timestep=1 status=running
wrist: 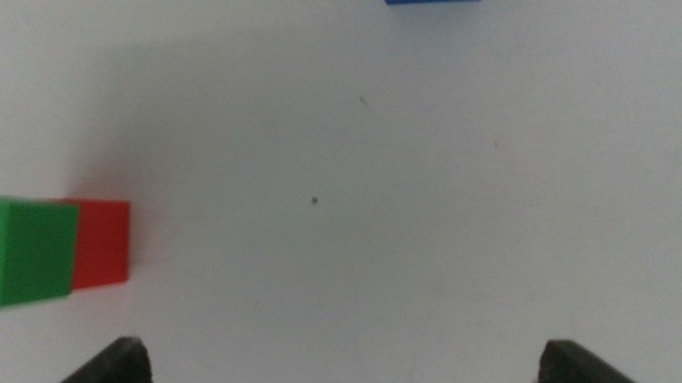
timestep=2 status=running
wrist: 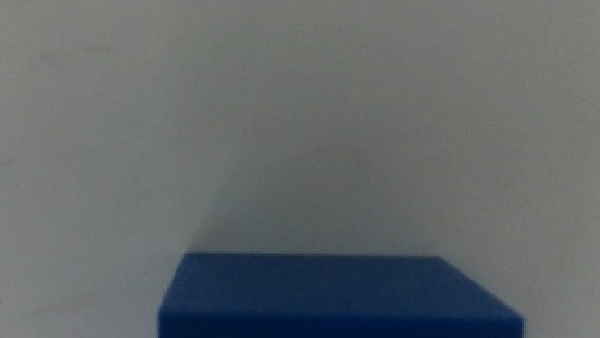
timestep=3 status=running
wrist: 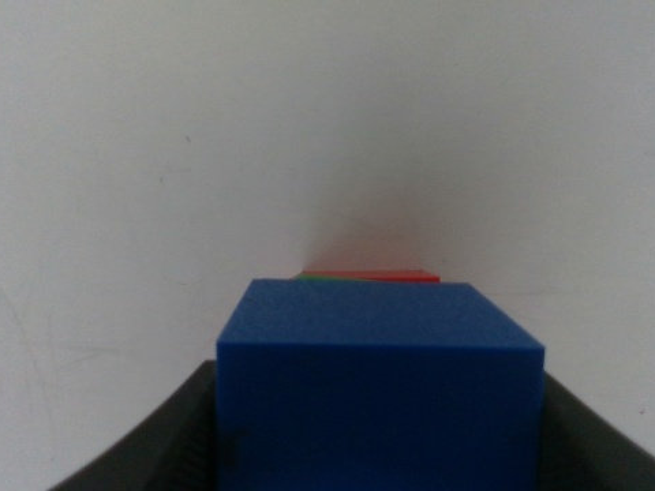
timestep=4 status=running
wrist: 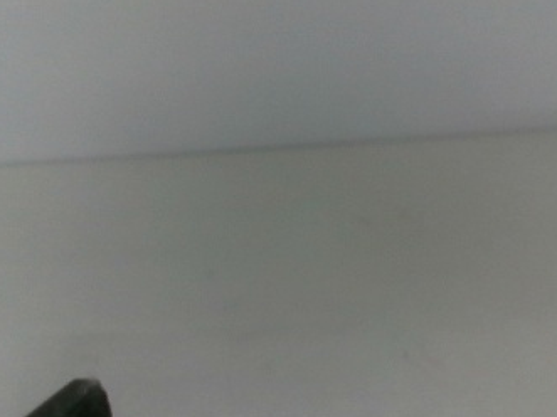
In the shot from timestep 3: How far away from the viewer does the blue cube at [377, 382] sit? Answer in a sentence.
I'd estimate 10.0 centimetres.
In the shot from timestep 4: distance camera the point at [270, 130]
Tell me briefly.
Estimated at 68.4 centimetres.
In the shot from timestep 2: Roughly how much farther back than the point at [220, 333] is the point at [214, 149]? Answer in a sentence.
The point at [214, 149] sits 4.6 centimetres further back.
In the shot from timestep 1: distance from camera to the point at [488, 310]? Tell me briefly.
Estimated at 32.0 centimetres.
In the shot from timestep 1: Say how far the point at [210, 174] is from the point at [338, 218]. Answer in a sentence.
It's about 8.2 centimetres.
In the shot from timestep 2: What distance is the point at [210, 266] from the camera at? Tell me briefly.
Approximately 14.8 centimetres.
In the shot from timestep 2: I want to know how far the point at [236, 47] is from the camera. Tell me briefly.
15.9 centimetres or so.
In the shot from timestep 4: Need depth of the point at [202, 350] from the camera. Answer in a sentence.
Its depth is about 55.6 centimetres.
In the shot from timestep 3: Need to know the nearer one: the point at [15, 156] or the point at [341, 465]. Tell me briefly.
The point at [341, 465], I think.
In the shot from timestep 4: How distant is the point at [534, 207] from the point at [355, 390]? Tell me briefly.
Looks like 21.4 centimetres.
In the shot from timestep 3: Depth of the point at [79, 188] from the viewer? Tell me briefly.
24.5 centimetres, roughly.
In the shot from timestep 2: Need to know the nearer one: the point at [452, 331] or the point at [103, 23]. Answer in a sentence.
The closer one is the point at [452, 331].
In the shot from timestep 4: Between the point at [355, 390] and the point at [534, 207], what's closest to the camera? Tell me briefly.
Should be the point at [355, 390].
